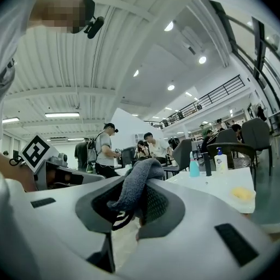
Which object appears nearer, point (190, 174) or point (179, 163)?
point (190, 174)

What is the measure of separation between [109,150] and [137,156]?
135.8 centimetres

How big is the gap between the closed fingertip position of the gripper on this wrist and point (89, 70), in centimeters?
224.1

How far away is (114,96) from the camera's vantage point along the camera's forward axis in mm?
2191

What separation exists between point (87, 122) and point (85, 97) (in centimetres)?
155.8

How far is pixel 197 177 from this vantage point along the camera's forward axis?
0.566 metres

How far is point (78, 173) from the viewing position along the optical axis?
0.131 m

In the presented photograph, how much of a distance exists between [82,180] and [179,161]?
3.747 feet

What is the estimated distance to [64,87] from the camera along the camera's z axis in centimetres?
136.4

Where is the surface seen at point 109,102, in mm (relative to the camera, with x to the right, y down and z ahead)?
(-996, -1250, 2543)

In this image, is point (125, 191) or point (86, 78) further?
point (86, 78)

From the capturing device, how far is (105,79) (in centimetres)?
167.7

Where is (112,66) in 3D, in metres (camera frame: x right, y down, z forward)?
(-0.572, -1.613, 1.400)

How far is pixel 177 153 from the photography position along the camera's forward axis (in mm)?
1066

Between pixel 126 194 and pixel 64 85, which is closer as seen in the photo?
pixel 126 194

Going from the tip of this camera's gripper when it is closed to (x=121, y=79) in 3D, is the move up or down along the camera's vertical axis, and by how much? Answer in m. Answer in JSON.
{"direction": "up", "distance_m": 1.441}

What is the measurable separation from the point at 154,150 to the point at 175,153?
2.640ft

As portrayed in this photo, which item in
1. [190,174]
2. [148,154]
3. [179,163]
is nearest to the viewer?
[190,174]

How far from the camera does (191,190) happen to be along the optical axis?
0.066 meters

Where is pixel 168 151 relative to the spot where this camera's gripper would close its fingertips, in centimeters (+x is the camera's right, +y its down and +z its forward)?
(64.1, 20.0, 169.2)

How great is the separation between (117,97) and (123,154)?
6.554 feet

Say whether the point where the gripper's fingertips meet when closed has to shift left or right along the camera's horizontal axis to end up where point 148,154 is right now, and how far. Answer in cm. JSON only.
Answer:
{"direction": "right", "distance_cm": 24.3}

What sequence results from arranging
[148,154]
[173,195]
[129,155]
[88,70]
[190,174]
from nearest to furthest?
[173,195]
[190,174]
[88,70]
[148,154]
[129,155]

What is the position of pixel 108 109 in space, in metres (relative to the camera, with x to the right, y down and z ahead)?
(-1.168, -1.138, 2.853)

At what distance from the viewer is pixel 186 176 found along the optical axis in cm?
64.9

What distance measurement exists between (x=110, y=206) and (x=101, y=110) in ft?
11.604

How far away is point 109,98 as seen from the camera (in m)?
2.445
